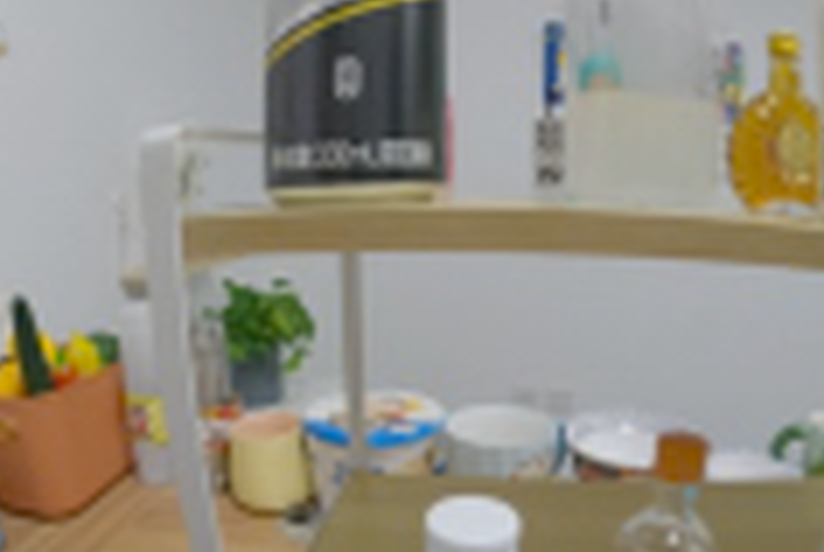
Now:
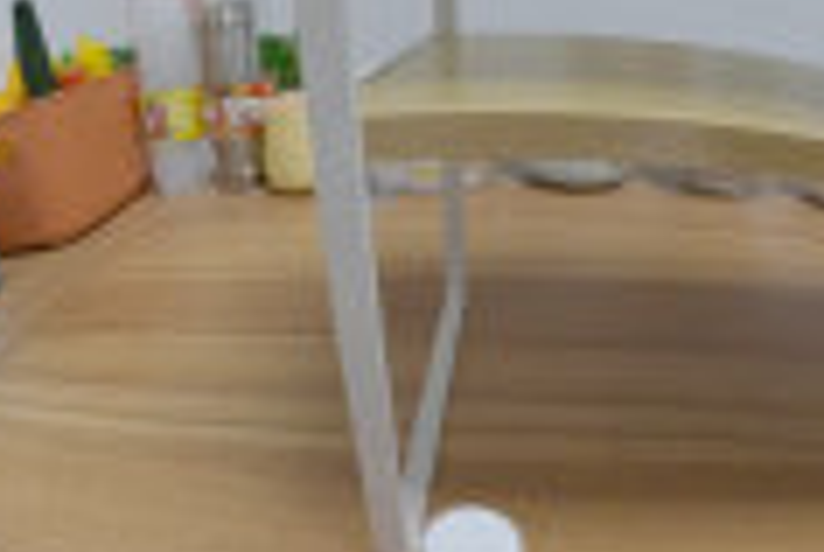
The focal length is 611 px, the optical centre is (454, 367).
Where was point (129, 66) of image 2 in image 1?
[115, 363]
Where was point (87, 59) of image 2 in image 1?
[78, 359]
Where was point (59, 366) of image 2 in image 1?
out of view
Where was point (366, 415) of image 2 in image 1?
out of view
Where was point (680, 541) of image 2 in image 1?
out of view
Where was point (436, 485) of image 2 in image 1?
out of view
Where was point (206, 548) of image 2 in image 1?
out of view
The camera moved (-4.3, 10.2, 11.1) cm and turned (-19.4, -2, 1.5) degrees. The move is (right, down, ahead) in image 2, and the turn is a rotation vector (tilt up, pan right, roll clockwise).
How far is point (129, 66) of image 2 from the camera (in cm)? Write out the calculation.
Match in image 1: (115, 363)
Lens distortion: too large to triangulate
Depth by eye: about 51.5 cm
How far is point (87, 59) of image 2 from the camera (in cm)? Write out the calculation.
Match in image 1: (78, 359)
Lens distortion: too large to triangulate
Depth by eye: about 46.2 cm
